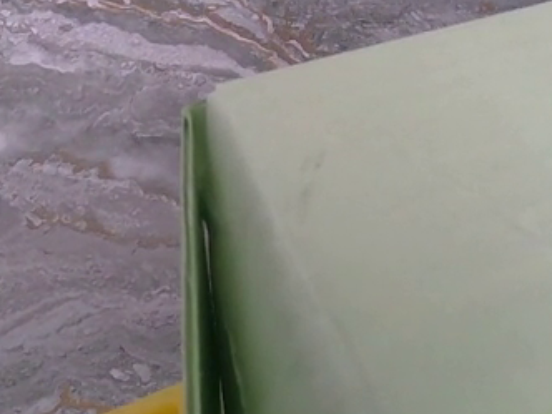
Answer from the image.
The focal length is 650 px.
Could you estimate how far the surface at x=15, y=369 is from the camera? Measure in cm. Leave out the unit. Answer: 16.2
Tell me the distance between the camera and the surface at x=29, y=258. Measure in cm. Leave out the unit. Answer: 17.8
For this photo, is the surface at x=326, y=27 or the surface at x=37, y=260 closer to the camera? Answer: surface at x=37, y=260
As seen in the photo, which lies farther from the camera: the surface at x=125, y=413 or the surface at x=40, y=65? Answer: surface at x=40, y=65
